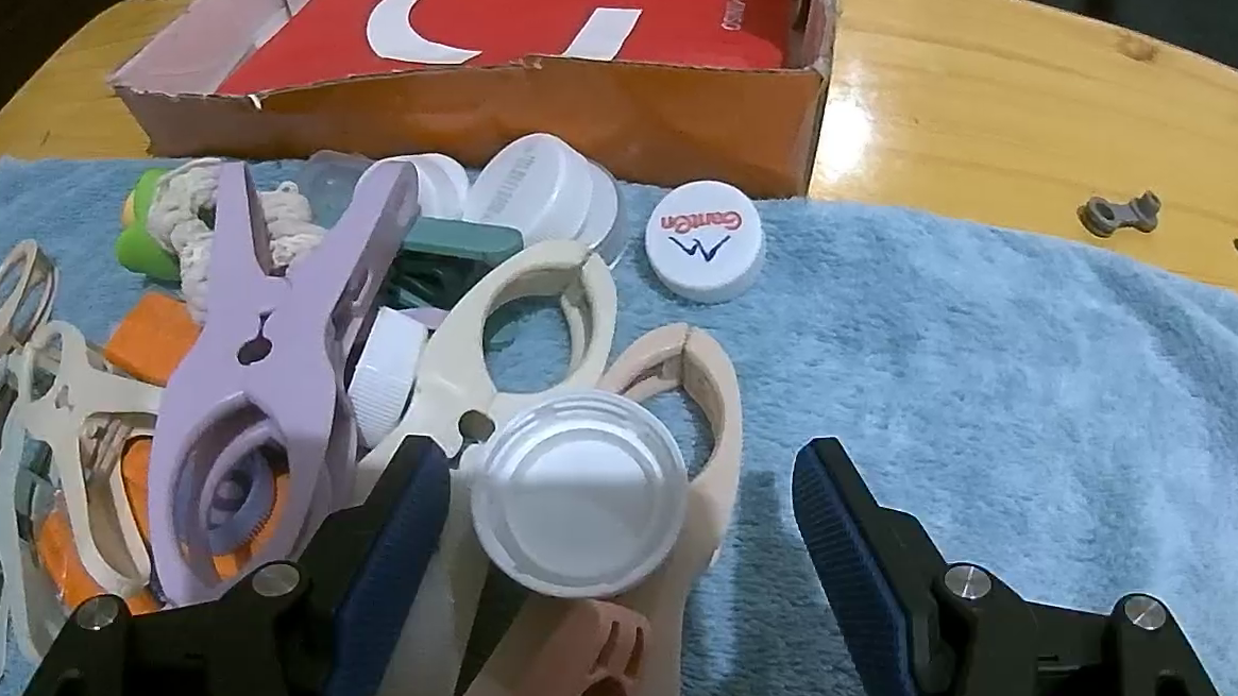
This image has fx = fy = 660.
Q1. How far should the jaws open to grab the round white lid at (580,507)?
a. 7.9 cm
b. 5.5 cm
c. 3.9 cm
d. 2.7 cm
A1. c

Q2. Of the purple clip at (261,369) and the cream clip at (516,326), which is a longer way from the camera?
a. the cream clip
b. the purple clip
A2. a

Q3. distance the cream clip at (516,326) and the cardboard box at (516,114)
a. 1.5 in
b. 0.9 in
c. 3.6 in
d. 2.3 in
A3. d

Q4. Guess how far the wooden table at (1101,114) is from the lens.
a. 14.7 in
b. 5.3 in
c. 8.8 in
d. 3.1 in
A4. c

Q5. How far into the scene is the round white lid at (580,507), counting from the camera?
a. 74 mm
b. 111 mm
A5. b

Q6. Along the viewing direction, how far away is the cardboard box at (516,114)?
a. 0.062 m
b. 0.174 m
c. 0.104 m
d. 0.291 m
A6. b

